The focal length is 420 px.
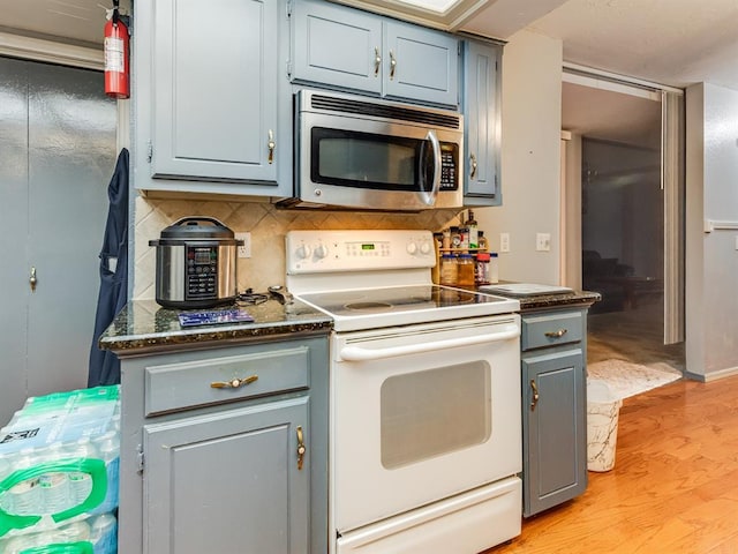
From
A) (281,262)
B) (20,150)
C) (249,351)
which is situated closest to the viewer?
(249,351)

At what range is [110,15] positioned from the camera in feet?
4.83

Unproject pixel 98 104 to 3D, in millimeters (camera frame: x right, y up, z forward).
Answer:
(-1568, 1000, 2461)

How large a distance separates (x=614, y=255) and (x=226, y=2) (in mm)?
3780

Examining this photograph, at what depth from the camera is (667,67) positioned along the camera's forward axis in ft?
10.2

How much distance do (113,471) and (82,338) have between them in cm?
162

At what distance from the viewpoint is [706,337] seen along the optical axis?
351 centimetres

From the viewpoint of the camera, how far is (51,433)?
49.9 inches

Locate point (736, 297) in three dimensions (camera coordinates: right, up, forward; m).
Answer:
(3.18, -0.17, 3.68)

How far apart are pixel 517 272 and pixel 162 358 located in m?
2.05

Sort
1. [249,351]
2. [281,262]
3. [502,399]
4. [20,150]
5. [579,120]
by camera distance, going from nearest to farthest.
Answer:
[249,351] < [502,399] < [281,262] < [20,150] < [579,120]

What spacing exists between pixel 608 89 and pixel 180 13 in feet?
10.3

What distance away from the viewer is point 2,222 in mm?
2299

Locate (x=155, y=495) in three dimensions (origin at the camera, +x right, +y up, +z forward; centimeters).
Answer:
(-55, -56, 109)

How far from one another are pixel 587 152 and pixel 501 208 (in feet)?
6.95

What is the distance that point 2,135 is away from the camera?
2293mm

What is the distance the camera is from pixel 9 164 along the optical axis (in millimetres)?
2305

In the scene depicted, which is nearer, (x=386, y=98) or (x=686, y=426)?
(x=386, y=98)

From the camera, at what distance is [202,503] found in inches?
44.9

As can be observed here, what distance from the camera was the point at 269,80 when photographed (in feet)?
5.15

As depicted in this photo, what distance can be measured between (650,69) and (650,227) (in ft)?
4.30

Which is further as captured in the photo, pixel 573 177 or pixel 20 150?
pixel 573 177

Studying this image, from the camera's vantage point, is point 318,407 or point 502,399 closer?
point 318,407
